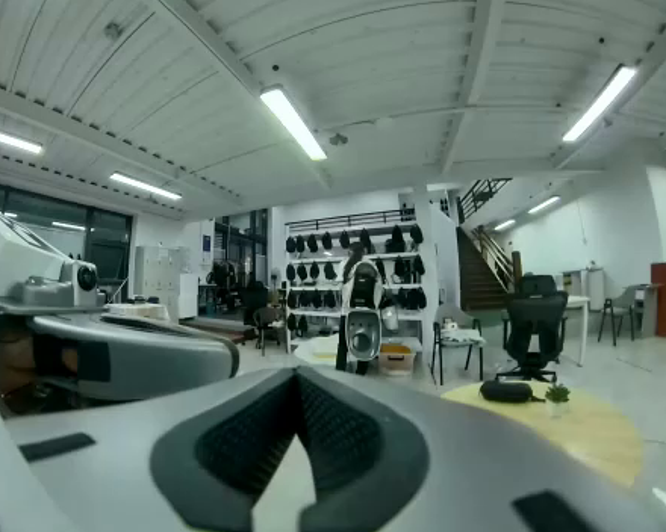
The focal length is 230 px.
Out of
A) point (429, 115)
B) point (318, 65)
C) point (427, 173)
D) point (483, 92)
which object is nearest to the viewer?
point (318, 65)

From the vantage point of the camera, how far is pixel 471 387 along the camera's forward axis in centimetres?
71.5

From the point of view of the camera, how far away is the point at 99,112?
4.199 ft

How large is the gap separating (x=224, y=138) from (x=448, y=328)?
11.261 ft

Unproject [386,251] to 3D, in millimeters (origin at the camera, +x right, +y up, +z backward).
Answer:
(741, 194, -3149)

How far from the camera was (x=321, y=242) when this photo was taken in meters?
3.329

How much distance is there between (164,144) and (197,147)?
0.436 m

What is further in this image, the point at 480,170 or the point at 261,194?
the point at 261,194

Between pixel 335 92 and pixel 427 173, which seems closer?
pixel 335 92

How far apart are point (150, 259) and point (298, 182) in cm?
327.7

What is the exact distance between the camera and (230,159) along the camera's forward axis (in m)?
2.816

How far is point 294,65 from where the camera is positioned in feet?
4.827

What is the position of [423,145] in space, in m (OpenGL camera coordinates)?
(1.278, 1.617, -2.867)

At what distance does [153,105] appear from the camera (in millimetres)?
1494

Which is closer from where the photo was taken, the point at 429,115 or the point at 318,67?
the point at 318,67

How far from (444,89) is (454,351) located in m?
3.280

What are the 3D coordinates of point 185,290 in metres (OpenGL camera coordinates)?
(-3.214, -0.592, -4.361)

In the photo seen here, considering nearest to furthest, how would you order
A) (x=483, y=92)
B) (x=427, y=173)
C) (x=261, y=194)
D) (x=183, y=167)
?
(x=483, y=92)
(x=183, y=167)
(x=427, y=173)
(x=261, y=194)

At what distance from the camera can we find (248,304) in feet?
12.465

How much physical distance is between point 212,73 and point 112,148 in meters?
1.704

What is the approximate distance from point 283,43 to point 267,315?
3.470 metres

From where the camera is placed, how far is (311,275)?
336.0cm

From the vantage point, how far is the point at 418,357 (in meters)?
2.990
